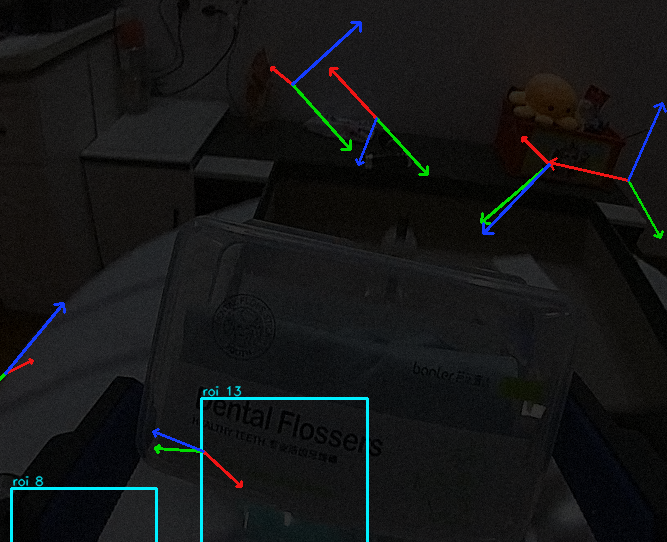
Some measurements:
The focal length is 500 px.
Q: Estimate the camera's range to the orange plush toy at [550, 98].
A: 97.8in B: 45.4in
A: B
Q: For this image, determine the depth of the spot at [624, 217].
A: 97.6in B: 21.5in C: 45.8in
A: C
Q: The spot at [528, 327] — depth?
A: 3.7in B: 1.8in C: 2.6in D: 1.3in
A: A
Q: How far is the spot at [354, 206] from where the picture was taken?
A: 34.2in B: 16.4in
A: B
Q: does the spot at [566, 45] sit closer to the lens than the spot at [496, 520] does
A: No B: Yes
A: A
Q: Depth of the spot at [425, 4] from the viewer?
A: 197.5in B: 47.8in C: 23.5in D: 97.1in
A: B
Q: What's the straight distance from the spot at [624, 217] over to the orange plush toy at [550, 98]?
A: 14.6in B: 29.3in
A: A
